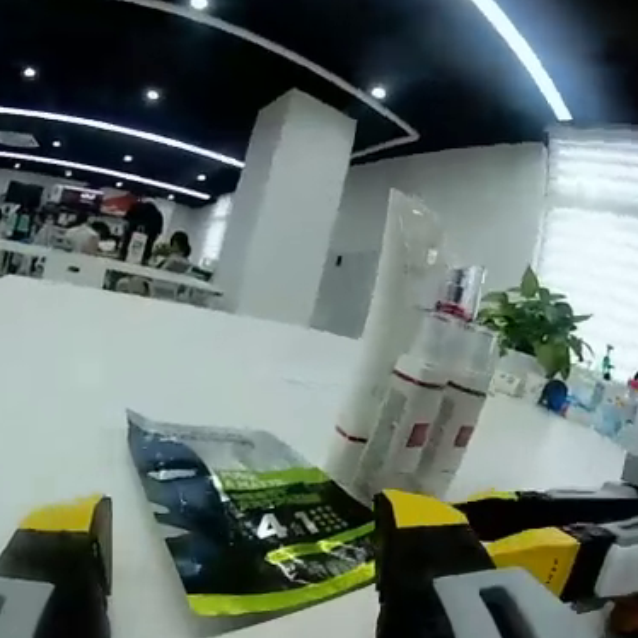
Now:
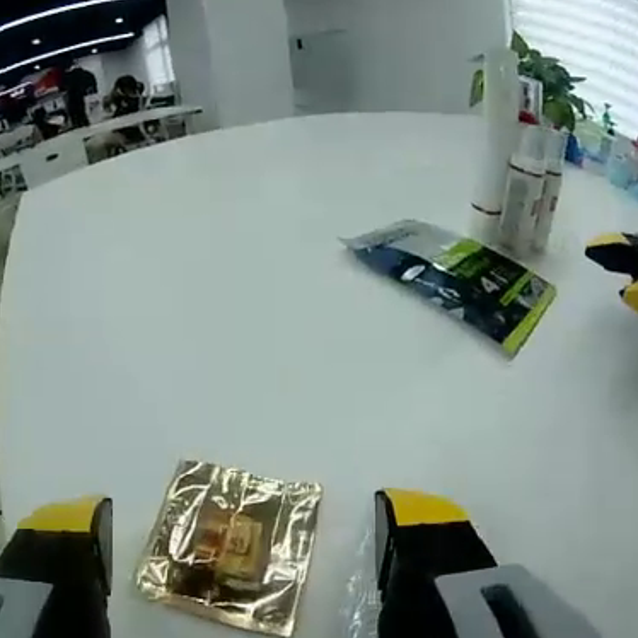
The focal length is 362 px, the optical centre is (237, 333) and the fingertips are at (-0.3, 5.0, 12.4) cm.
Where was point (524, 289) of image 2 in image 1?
[340, 548]
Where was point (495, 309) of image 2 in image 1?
[249, 563]
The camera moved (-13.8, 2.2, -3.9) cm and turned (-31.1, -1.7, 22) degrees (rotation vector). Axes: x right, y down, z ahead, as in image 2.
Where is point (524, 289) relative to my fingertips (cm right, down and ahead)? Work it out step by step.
In image 1: (340, 548)
Lens distortion: too large to triangulate
Depth by eye ~ 19.7 cm
Right of the camera ~ 20.5 cm
Down from the camera ~ -3.2 cm
From the fingertips = (right, down, depth) - fingertips = (20.5, -3.2, 19.7) - (-0.3, 5.0, 12.4) = (20.8, -8.2, 7.3) cm
Would the fingertips close on that exact spot? no
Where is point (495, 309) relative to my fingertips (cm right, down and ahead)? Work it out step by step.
In image 1: (249, 563)
Lens distortion: too large to triangulate
Depth by eye ~ 18.5 cm
Right of the camera ~ 16.2 cm
Down from the camera ~ -1.5 cm
From the fingertips = (right, down, depth) - fingertips = (16.2, -1.5, 18.5) - (-0.3, 5.0, 12.4) = (16.5, -6.5, 6.1) cm
Would the fingertips close on that exact spot? no
